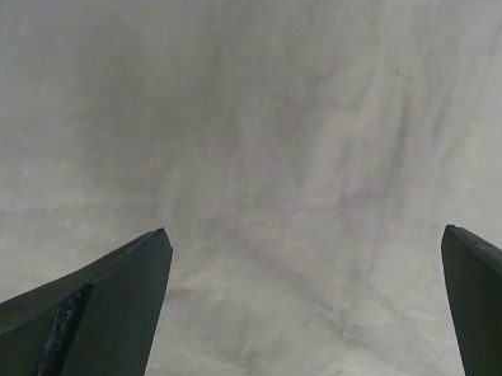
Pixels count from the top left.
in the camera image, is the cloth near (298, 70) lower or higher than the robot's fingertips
Higher.

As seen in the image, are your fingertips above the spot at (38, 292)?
Yes.

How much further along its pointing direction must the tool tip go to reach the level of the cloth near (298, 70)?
8.6 centimeters.

